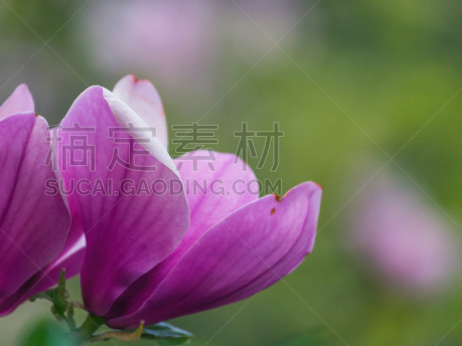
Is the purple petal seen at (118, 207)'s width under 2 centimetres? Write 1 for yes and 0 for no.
0
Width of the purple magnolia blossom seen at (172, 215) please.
9.4 centimetres
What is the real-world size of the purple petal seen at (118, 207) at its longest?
7.9 centimetres
